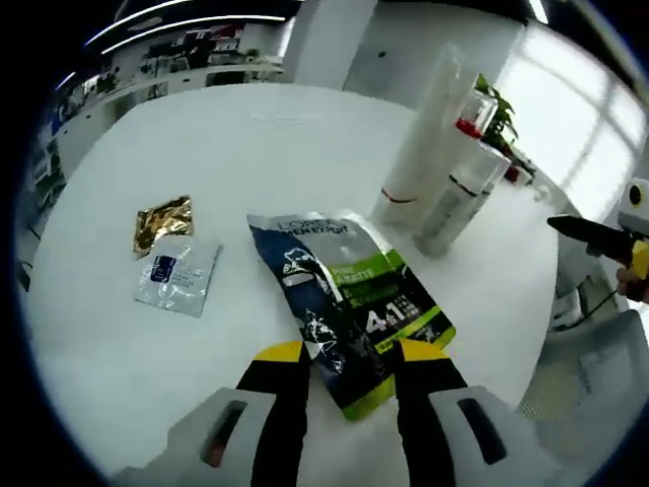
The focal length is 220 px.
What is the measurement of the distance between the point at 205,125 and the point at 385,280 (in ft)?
1.343

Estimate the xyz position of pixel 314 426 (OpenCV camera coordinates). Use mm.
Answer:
(-18, 102, 92)

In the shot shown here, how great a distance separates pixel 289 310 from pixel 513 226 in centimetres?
47.9

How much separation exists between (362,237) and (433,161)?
0.318ft

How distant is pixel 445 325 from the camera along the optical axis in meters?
0.153

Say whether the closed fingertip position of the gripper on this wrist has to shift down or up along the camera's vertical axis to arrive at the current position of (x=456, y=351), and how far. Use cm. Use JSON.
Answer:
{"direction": "down", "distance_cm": 3.4}

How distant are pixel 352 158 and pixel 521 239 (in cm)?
37.9

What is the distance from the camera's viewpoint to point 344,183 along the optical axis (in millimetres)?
254

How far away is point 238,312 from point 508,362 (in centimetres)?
24.7

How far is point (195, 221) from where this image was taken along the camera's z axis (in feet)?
0.514

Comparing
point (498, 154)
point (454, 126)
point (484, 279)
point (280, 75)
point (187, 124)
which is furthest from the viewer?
point (280, 75)

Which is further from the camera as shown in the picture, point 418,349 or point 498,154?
point 498,154

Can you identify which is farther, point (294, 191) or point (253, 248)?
point (294, 191)

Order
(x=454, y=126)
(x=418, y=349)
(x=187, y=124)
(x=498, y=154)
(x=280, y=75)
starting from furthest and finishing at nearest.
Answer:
(x=280, y=75)
(x=187, y=124)
(x=454, y=126)
(x=498, y=154)
(x=418, y=349)

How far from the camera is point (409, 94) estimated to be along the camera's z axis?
211.4cm

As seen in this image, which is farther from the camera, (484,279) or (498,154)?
(484,279)

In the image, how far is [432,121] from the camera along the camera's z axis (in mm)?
136

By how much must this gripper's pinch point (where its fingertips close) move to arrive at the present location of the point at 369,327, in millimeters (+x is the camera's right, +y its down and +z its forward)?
(18, 0, 10)

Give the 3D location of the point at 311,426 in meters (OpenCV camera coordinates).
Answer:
(-0.020, 0.101, 0.091)

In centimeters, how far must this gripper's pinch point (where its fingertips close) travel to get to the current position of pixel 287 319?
3.7

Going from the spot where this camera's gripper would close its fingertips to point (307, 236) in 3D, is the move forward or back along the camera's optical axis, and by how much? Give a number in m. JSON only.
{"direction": "forward", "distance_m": 0.042}

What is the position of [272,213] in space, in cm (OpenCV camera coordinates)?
(-6.8, -3.4, 18.8)

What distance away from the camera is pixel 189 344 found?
98 millimetres

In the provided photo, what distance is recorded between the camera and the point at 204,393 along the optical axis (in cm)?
8.4

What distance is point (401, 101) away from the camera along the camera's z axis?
2.246m

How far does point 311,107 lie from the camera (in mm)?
485

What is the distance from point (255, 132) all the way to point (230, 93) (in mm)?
415
